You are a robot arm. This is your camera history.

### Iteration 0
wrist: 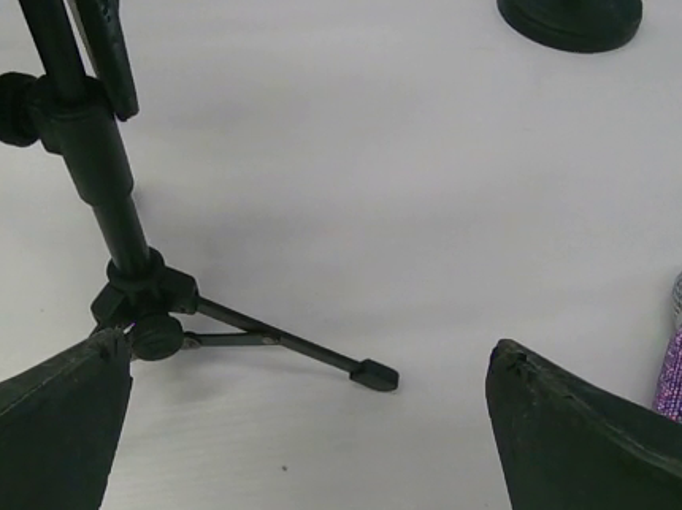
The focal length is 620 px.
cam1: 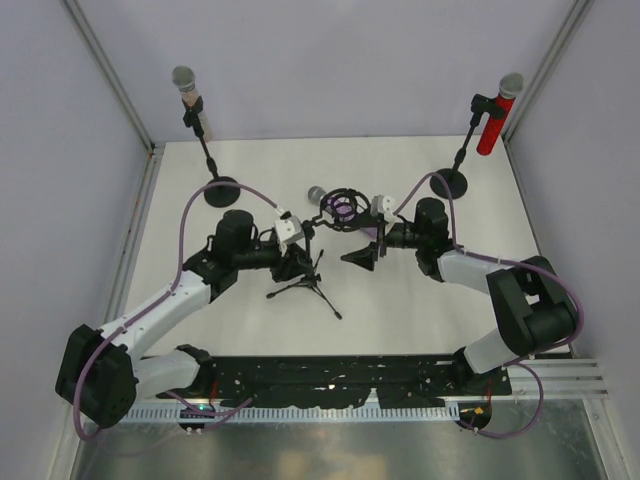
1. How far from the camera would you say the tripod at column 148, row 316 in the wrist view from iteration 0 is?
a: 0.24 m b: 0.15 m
a
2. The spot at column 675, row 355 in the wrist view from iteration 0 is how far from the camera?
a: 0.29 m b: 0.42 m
a

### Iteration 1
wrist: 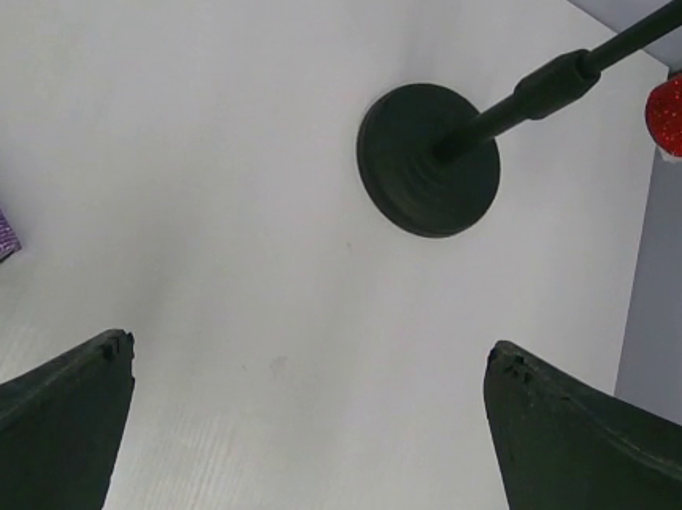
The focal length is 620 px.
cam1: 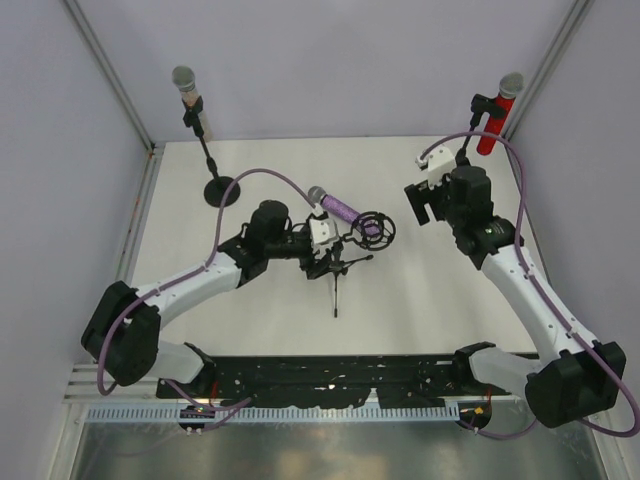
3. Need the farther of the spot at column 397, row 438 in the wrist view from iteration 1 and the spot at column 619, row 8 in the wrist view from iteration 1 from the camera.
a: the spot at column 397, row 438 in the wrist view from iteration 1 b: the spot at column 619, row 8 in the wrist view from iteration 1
b
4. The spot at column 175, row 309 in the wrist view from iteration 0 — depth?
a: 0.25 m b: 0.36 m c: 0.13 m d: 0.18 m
a
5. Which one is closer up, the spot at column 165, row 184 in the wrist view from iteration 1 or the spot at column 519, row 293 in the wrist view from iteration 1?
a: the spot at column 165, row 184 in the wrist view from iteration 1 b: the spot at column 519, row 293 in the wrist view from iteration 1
a
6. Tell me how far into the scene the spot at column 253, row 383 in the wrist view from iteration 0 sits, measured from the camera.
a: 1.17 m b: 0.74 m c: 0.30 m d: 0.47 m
c
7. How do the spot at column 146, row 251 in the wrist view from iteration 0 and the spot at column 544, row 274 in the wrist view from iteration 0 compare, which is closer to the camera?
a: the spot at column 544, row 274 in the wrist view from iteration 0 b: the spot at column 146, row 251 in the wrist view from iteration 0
b
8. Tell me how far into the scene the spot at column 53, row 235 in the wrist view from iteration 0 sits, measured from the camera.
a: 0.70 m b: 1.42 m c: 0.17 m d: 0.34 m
d
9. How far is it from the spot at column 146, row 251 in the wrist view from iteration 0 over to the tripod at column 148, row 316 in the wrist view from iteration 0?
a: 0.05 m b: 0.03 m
b
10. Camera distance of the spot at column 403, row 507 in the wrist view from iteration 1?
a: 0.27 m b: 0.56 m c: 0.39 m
c
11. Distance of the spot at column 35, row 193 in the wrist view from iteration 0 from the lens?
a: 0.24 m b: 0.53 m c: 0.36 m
c
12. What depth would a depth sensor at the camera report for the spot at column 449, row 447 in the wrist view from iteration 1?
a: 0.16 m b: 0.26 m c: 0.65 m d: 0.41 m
d
